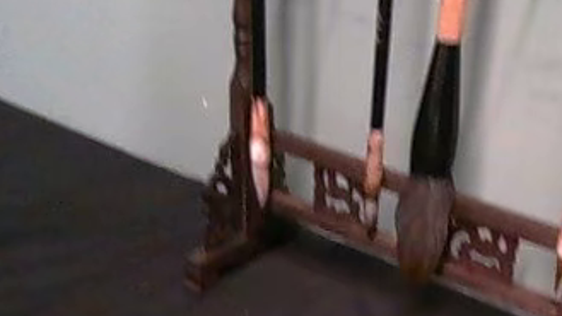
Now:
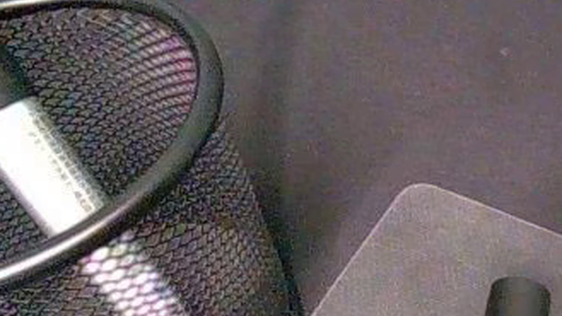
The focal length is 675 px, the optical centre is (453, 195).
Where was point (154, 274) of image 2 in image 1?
out of view
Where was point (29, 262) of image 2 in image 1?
out of view
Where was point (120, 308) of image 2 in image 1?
out of view
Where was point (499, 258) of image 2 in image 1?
out of view
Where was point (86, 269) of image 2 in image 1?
out of view
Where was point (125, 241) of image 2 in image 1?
out of view
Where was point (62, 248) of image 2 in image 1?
out of view
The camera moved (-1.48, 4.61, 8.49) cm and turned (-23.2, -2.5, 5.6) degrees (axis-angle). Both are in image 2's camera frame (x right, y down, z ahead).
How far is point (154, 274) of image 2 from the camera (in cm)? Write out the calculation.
In image 1: out of view, so can't triangulate
Depth by eye ≈ 13.5 cm
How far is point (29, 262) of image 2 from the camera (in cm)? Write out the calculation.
In image 1: out of view, so can't triangulate
Depth by eye ≈ 11.0 cm
